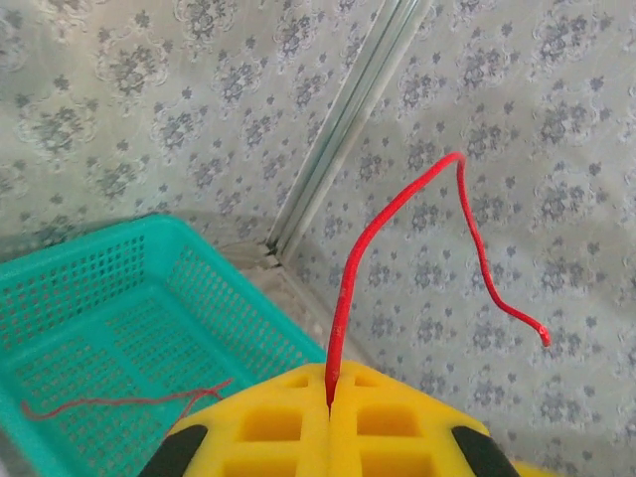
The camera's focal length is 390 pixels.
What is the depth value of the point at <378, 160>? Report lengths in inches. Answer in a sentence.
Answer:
Along the camera's viewing axis, the point at <378, 160> is 23.1 inches out.
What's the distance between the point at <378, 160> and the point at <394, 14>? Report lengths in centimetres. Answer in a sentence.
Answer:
The real-world distance between the point at <378, 160> and the point at <394, 14> is approximately 19.3 centimetres.
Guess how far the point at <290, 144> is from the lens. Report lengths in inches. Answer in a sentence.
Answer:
From the lens, the point at <290, 144> is about 23.0 inches away.
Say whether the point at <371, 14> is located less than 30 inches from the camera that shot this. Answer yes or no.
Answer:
Yes.
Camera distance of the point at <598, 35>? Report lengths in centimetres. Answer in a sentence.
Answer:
Relative to the camera, the point at <598, 35> sits at a depth of 38.7 centimetres.
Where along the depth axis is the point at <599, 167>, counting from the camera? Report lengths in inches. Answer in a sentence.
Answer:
Measured from the camera, the point at <599, 167> is 16.1 inches away.
